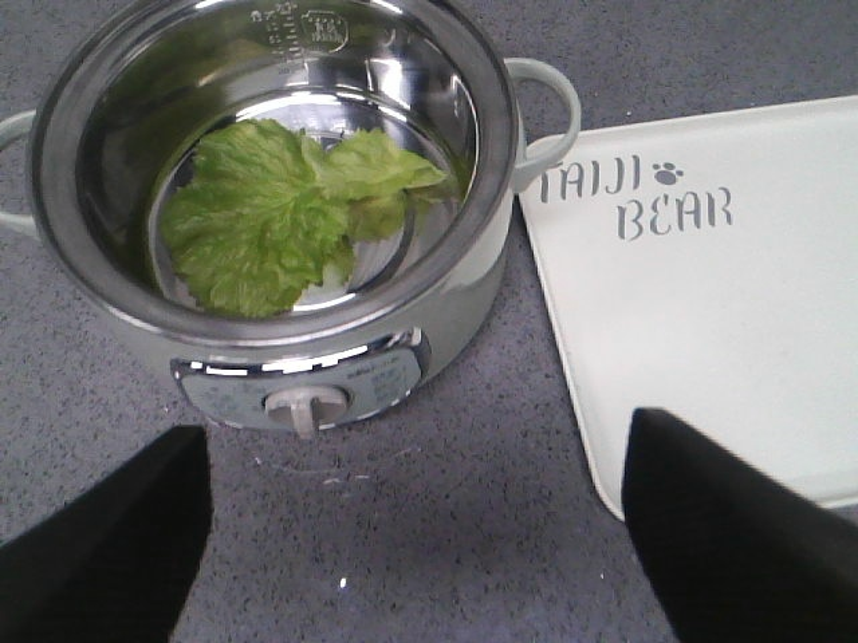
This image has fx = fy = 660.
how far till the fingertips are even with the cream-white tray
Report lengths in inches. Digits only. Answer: 13
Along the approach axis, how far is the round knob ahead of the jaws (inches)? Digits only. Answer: 6
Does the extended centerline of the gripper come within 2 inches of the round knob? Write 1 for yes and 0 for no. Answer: 0
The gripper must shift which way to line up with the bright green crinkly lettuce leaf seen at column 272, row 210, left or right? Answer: left
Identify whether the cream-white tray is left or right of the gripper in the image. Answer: right
